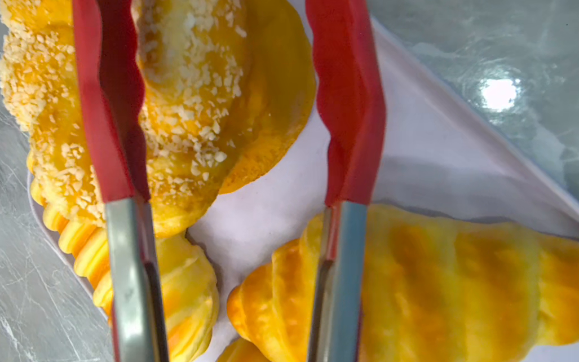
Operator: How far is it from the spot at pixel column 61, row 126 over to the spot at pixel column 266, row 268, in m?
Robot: 0.107 meters.
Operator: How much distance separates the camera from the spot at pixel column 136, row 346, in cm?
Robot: 7.3 centimeters.
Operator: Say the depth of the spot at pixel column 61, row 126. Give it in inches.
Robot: 4.8 inches.
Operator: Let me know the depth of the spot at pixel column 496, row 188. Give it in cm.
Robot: 16.7 centimeters.
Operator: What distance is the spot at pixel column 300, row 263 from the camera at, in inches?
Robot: 6.3 inches.
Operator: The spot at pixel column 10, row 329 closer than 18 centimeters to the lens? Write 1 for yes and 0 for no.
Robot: 0
